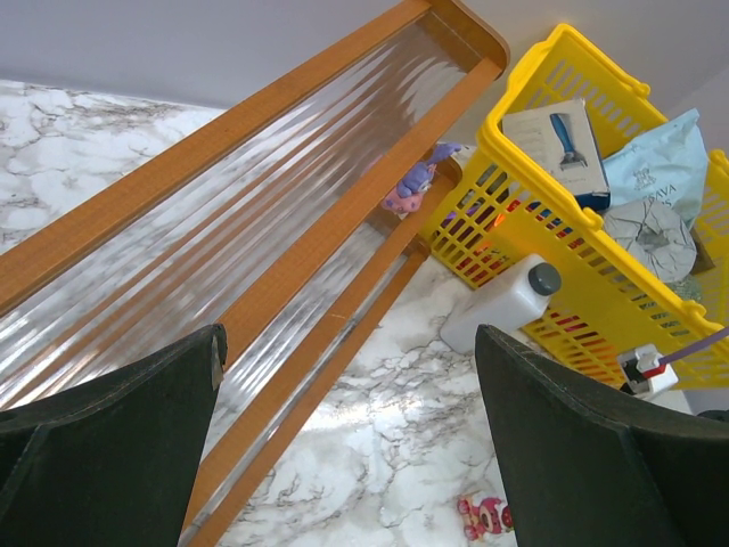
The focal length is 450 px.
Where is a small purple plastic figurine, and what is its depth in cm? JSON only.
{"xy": [403, 198], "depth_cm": 43.9}
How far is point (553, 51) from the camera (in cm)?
62.8
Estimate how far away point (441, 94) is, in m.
0.38
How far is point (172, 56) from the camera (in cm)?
54.6
